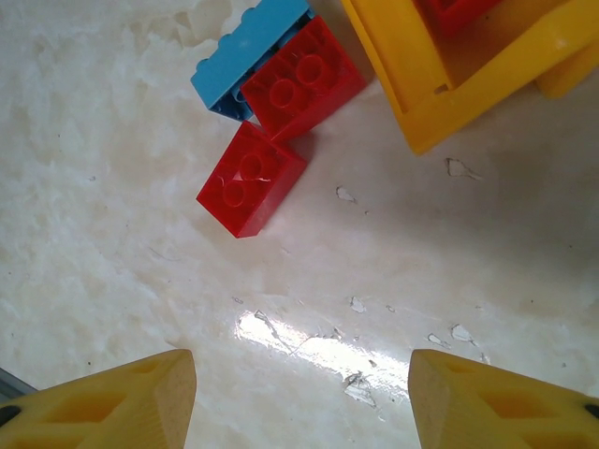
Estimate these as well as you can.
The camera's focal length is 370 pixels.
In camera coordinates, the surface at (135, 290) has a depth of 0.24 meters.
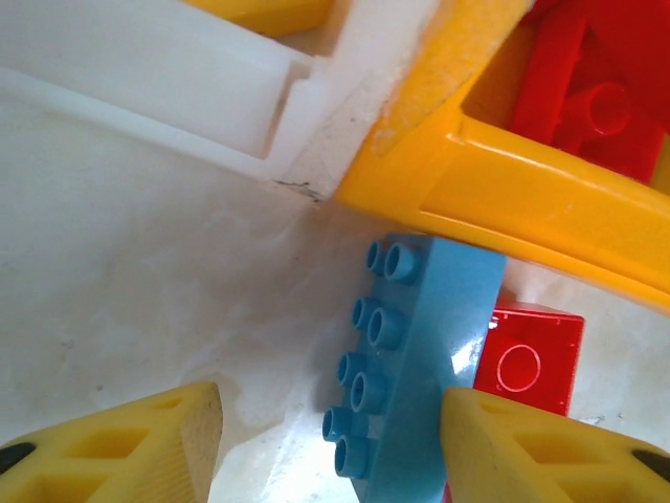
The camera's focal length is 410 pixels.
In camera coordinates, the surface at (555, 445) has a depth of 0.07 meters.
